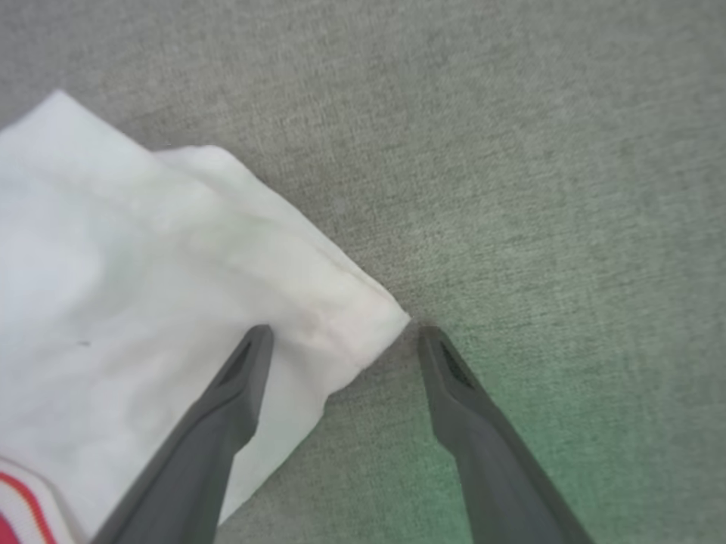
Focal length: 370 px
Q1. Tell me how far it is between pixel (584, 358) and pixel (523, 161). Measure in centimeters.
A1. 5.2 centimeters.

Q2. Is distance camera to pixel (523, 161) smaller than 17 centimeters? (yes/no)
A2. Yes.

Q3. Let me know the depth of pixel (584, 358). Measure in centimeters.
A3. 9.5 centimeters.

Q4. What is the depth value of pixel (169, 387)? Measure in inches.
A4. 4.0 inches.

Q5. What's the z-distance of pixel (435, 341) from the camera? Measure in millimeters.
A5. 93 millimeters.

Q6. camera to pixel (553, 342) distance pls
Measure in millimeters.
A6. 96 millimeters.

